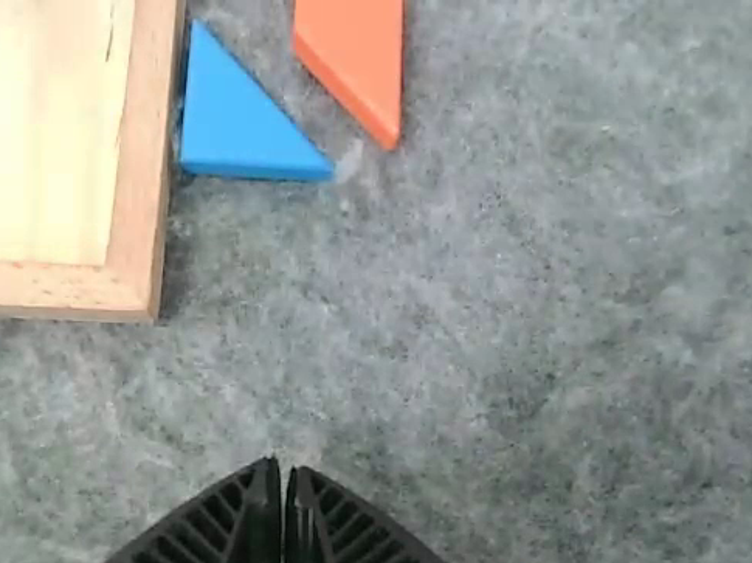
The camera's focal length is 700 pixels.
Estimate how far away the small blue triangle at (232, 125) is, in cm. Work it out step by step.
Physical size ≈ 2.5 cm
Endpoints: (185, 169), (266, 95)
Apparent size = √((266 - 185)² + (169 - 95)²) = 110 px
Distance from the camera = focal length × physical size / apparent size = 700 × 2.5 / 110 = 15.9 cm
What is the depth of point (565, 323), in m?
0.16
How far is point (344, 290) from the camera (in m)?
0.16
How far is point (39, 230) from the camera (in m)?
0.15
